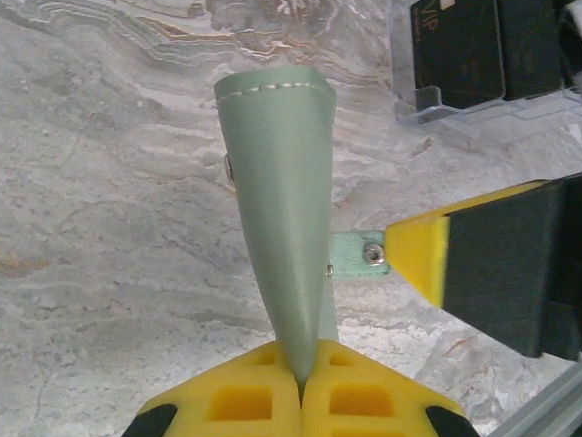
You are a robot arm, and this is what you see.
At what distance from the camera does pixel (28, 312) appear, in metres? 0.136 metres.
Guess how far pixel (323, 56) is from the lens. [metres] 0.223 metres.
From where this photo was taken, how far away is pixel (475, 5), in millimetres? Pixel (475, 5) sits about 233 millimetres away.
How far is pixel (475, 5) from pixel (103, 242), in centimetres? 24.4 centimetres
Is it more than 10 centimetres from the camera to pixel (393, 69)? Yes
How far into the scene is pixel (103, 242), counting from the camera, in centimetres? Close to 15.1 centimetres.
